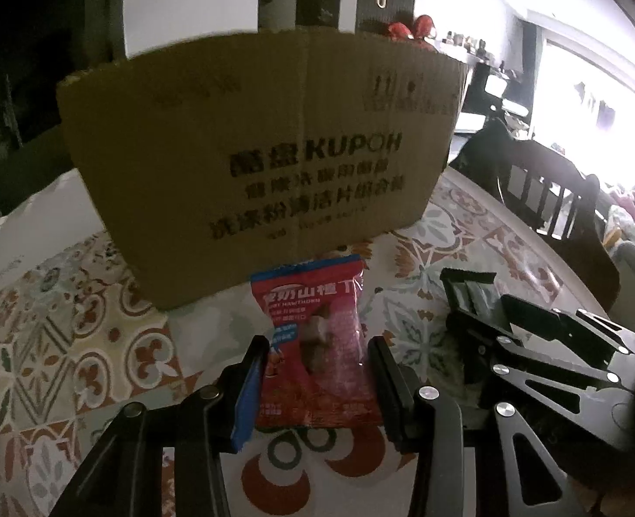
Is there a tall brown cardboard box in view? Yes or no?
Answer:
yes
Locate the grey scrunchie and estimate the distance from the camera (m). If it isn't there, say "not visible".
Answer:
not visible
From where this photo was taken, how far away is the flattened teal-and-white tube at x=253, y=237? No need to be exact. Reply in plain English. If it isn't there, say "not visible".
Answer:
not visible
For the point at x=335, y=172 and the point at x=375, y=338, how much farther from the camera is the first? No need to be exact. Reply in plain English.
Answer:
It's 0.04 m farther away.
